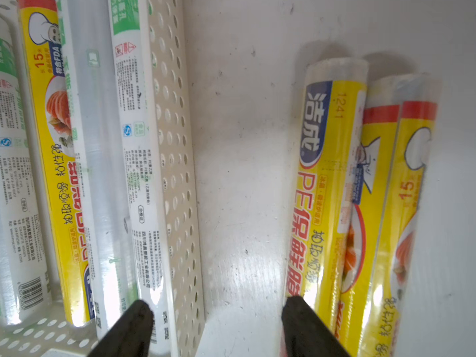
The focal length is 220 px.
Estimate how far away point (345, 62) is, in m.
0.142
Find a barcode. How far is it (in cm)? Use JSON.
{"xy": [32, 295], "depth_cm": 25.2}
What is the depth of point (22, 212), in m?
0.242
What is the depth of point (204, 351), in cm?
23.5
